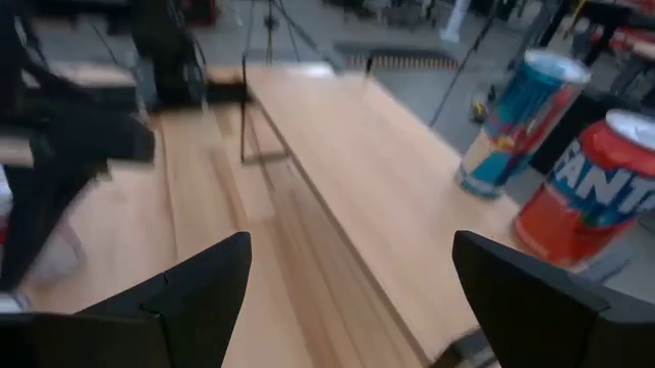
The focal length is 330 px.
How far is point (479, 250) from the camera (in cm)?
9.2
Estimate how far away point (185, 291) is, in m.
0.07
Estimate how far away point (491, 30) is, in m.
4.77
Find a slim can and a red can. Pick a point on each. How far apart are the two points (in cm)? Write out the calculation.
Slim can: pixel (549, 81), depth ≈ 26.0 cm
Red can: pixel (592, 197), depth ≈ 23.9 cm
Gap across the image ≈ 9.3 cm
Depth gap = 26.0 - 23.9 = 2.1 cm
Distance = sqrt(gap across the image^2 + depth gap^2) = sqrt(9.3^2 + 2.1^2) = 9.5 cm
